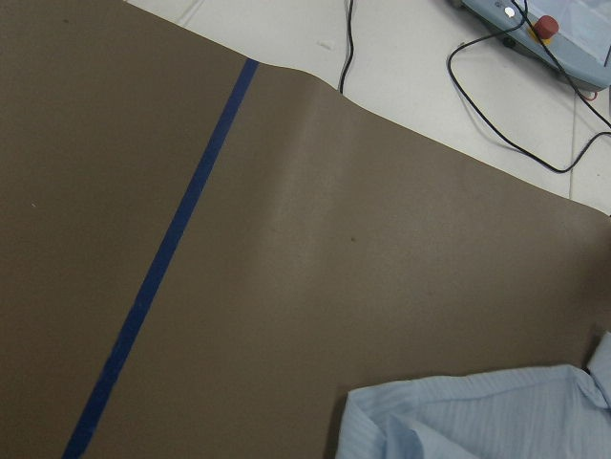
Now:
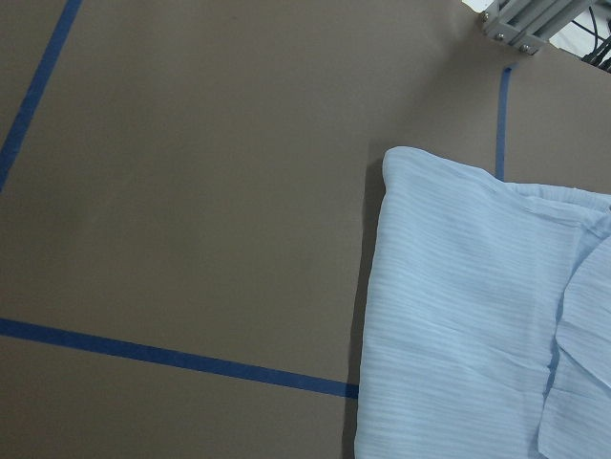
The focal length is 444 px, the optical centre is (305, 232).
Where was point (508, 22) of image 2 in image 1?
out of view
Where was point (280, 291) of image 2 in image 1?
out of view
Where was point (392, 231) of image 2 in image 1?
out of view
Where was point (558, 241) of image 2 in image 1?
out of view
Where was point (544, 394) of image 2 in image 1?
out of view
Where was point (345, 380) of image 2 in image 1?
out of view
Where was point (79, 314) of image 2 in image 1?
out of view
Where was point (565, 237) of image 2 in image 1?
out of view
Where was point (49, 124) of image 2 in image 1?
[132, 394]
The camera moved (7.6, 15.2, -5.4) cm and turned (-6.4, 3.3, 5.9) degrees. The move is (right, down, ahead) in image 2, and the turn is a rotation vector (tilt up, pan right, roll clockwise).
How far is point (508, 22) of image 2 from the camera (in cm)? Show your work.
Same point in image 1: out of view, so can't triangulate
Depth by eye: about 44.9 cm
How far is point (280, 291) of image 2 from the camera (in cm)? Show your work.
Same point in image 1: out of view, so can't triangulate
Depth by eye: about 33.2 cm
